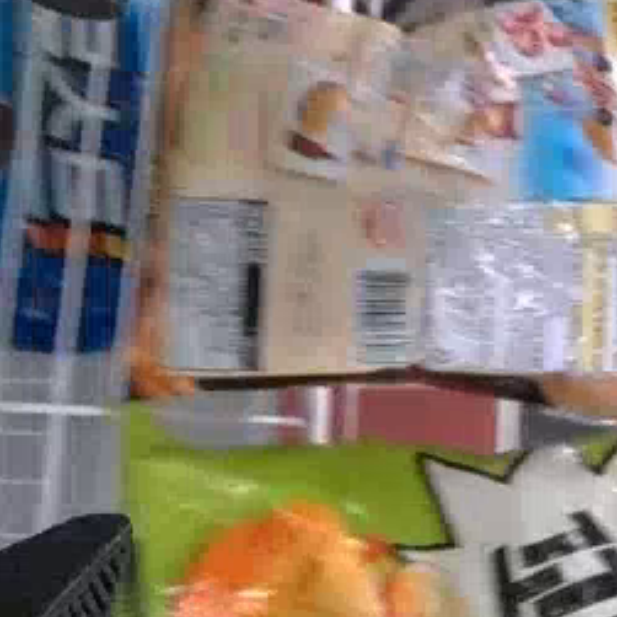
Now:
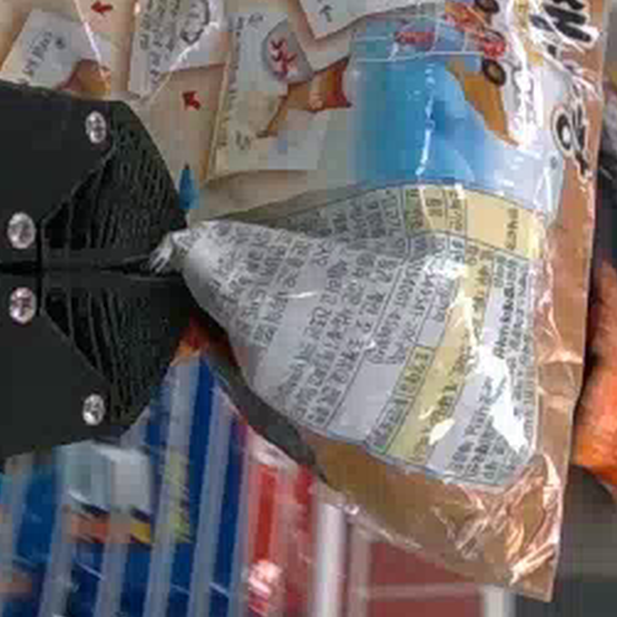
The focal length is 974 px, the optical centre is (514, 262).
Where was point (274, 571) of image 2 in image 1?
hidden
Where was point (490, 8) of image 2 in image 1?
moved
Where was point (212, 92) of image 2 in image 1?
moved
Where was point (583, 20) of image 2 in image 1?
moved
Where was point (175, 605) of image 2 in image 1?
hidden
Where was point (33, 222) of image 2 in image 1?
moved
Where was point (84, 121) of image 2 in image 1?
moved
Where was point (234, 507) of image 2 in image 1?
hidden
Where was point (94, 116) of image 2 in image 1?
moved
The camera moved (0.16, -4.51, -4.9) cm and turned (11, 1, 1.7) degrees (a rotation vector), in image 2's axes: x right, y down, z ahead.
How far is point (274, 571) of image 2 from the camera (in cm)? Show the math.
In image 1: hidden, so can't triangulate
Depth ≈ 45.7 cm
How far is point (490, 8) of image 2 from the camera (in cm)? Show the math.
In image 1: it moved, so can't triangulate
Depth ≈ 18.2 cm
